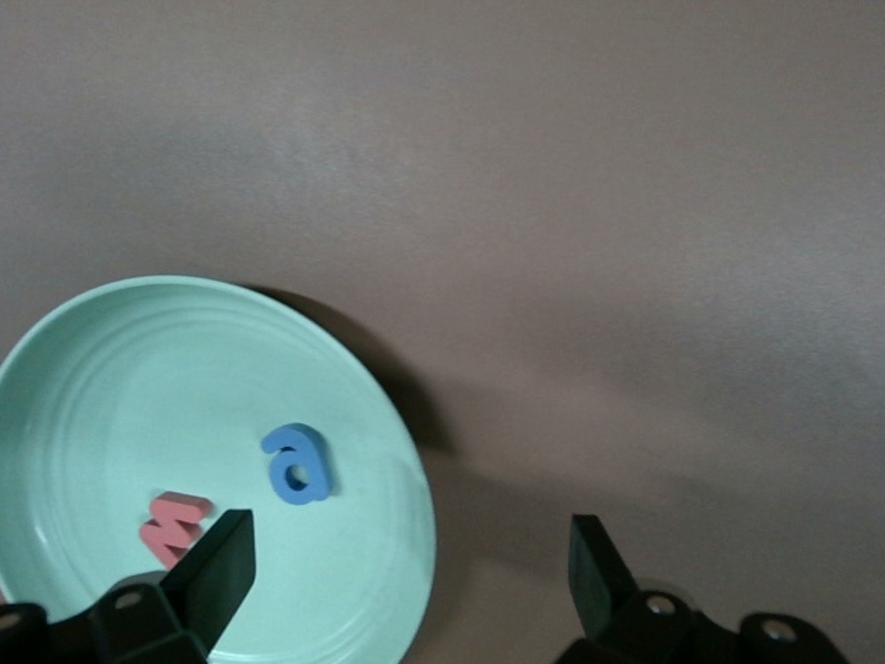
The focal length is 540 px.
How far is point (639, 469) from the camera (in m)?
0.214
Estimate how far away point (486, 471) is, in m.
0.223
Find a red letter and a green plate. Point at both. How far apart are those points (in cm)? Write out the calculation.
Red letter: pixel (174, 523), depth ≈ 23.4 cm
Green plate: pixel (111, 374), depth ≈ 23.4 cm
Difference across the image ≈ 7.1 cm
Depth difference = 23.4 - 23.4 = 0.0 cm
Distance = sqrt(difference across the image^2 + depth difference^2) = sqrt(7.1^2 + 0.0^2) = 7.1 cm
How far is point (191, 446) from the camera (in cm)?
23.6
